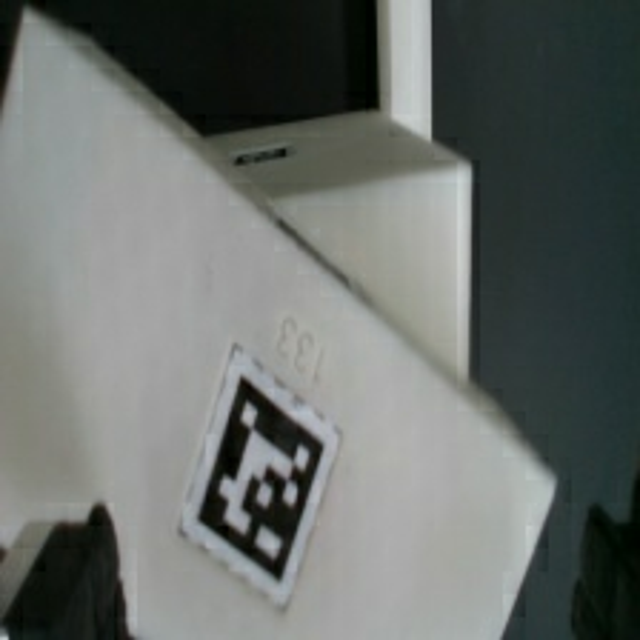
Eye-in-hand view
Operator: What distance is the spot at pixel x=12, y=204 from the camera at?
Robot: roughly 8.4 cm
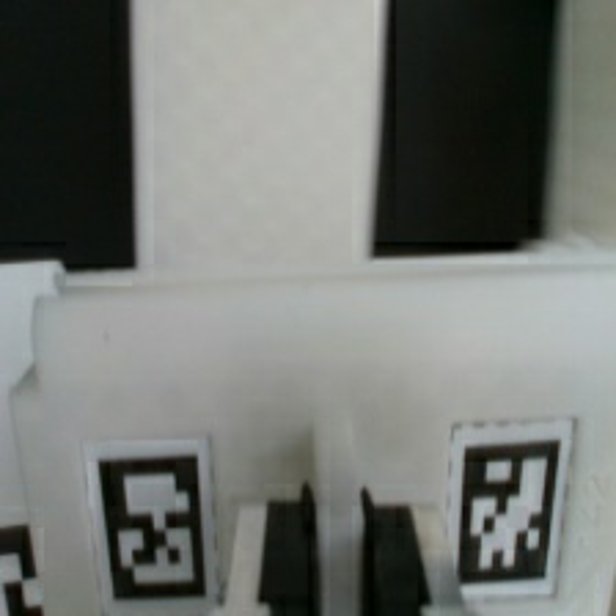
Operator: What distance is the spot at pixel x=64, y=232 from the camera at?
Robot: roughly 13.4 cm
